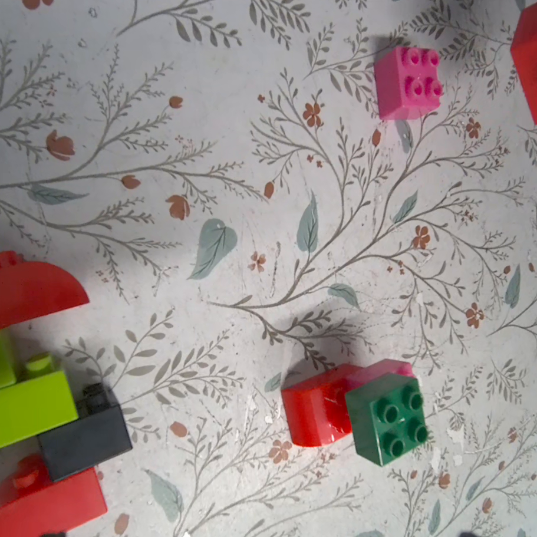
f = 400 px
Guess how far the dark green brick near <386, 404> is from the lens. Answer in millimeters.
184mm
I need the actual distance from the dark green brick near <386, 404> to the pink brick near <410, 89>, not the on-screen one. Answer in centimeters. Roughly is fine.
17cm
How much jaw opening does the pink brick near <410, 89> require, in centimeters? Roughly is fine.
4cm
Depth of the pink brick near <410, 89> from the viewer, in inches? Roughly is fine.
9in
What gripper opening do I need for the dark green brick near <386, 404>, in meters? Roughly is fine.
0.04m
